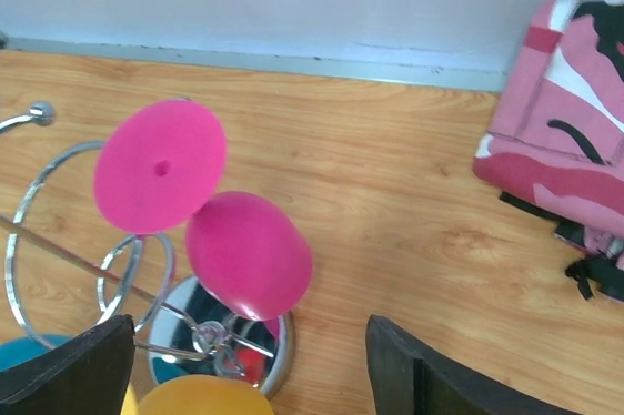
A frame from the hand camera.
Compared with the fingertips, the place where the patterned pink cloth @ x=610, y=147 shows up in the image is higher.
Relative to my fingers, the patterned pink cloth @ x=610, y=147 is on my right.
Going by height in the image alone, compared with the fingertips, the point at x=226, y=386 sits lower.
